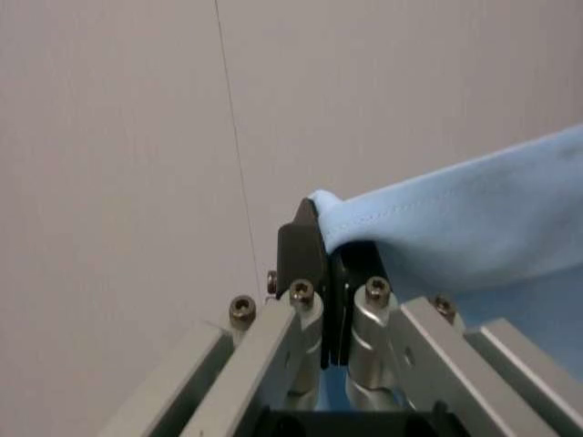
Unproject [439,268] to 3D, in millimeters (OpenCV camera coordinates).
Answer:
(64, 15, 126)

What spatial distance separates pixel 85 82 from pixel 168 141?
3.72 inches

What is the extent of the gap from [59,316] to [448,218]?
0.46m

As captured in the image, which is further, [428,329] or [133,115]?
[133,115]

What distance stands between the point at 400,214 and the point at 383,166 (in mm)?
345

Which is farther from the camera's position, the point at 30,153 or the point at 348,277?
the point at 30,153

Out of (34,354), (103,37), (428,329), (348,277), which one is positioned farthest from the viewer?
(34,354)

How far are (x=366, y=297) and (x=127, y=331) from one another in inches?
16.16

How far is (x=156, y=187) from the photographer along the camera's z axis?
36.1 cm

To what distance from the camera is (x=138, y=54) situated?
318mm

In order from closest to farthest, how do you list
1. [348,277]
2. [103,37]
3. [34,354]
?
[348,277]
[103,37]
[34,354]

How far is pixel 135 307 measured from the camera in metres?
0.40

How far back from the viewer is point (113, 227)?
14.28 inches

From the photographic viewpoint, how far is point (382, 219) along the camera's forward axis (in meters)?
0.11

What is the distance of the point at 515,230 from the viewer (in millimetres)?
121

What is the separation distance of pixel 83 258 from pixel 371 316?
39.5 cm

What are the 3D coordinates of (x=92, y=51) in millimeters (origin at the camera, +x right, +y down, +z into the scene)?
(-210, -135, 315)

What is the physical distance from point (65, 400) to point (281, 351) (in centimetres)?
49.0

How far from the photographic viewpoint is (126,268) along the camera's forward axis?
37.9cm

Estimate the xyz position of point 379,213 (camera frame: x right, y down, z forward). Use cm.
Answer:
(3.5, -0.2, 11.4)

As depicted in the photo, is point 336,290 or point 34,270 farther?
point 34,270

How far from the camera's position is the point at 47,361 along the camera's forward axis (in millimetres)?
400

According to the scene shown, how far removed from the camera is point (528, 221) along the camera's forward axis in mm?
121
